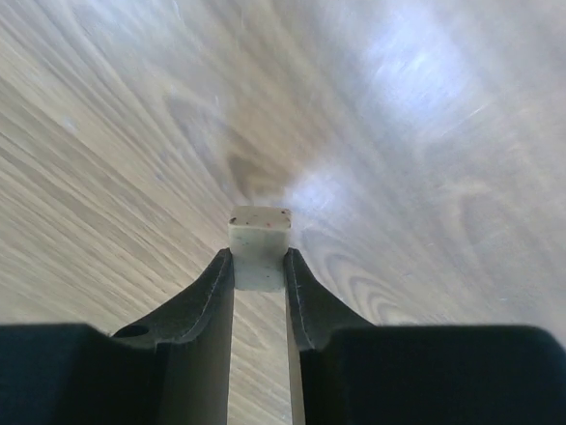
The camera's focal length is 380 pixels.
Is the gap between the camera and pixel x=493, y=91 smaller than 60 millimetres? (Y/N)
N
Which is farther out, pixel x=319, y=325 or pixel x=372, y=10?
Pixel x=372, y=10.
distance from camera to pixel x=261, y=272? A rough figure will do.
Close to 143 millimetres.
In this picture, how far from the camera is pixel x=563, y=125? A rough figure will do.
The depth is 157 millimetres.
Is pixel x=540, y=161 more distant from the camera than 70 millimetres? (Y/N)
Y
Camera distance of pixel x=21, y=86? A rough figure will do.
Roughly 149 millimetres from the viewpoint.
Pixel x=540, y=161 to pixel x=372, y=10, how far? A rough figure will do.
100 millimetres
